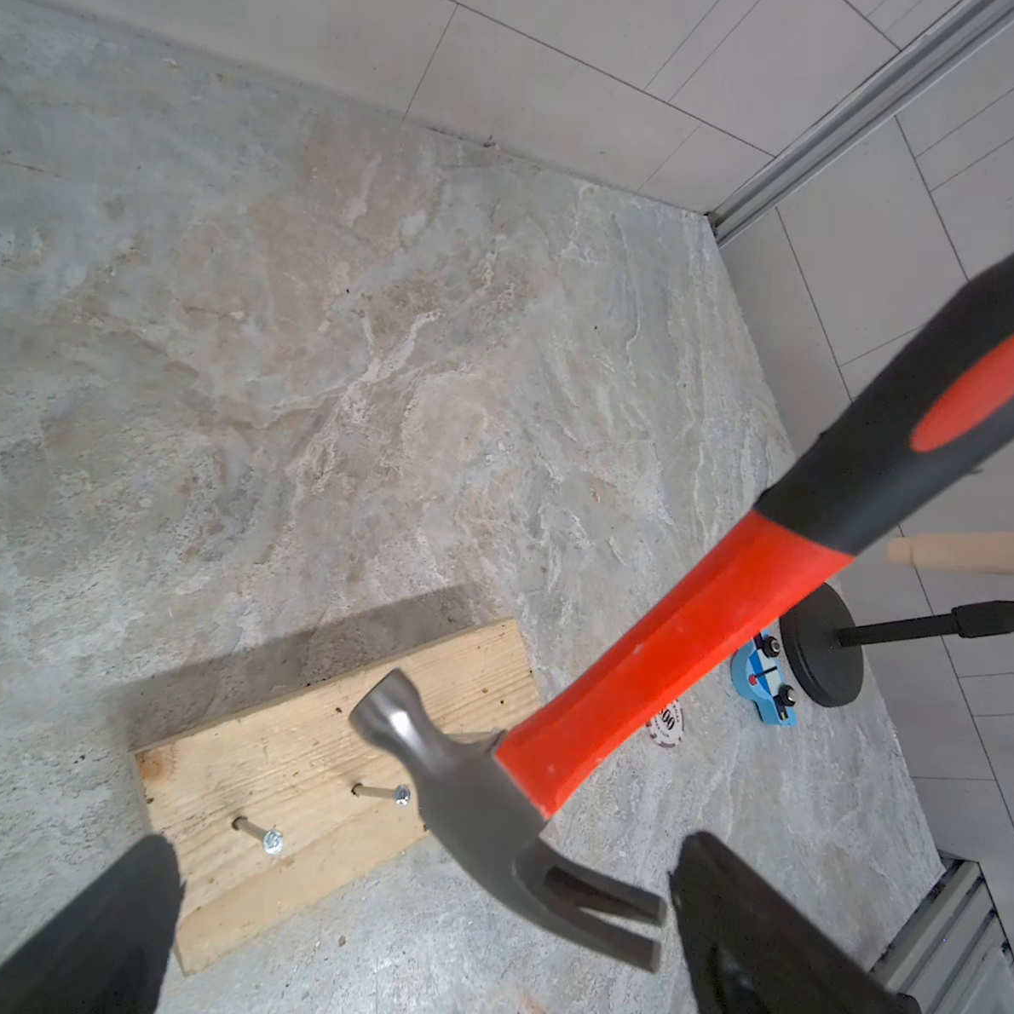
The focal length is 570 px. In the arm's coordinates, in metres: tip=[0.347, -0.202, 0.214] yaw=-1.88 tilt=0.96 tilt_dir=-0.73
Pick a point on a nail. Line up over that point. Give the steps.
Nail: pixel (268, 838)
Going straight down, the gripper lands at: (221, 805)
Error right in the image: about 0.013 m
Error up in the image: about -0.009 m
Image right, in the arm's axes = (cos(yaw), sin(yaw)) = (cos(-1.88), sin(-1.88)) = (-0.304, -0.953)
Image up, in the arm's axes = (-sin(yaw), cos(yaw)) = (0.953, -0.304)
Move = error right * image right + error up * image up = 0.013 * (-0.304, -0.953) + (-0.009) * (0.953, -0.304) = (-0.013, -0.010) m
Goal = tip + move = (0.347, -0.202) + (-0.013, -0.010) = (0.334, -0.212) m
Distance to move = sqrt((-0.013)^2 + (-0.010)^2) = 0.016 m
Lined up before the move (within 0.02 m)? 0.016 < 0.02, so yes
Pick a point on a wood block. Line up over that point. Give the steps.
Wood block: pixel (274, 767)
Going straight down, the gripper lands at: (221, 805)
Error right in the image: about 0.019 m
Error up in the image: about 0.013 m
Image right, in the arm's axes = (cos(yaw), sin(yaw)) = (cos(-1.88), sin(-1.88)) = (-0.304, -0.953)
Image up, in the arm's axes = (-sin(yaw), cos(yaw)) = (0.953, -0.304)
Move = error right * image right + error up * image up = 0.019 * (-0.304, -0.953) + 0.013 * (0.953, -0.304) = (0.007, -0.022) m
Goal = tip + move = (0.347, -0.202) + (0.007, -0.022) = (0.354, -0.224) m
Distance to move = sqrt(0.007^2 + (-0.022)^2) = 0.023 m
Lined up before the move (within 0.02 m)? 0.023 >= 0.02, so no
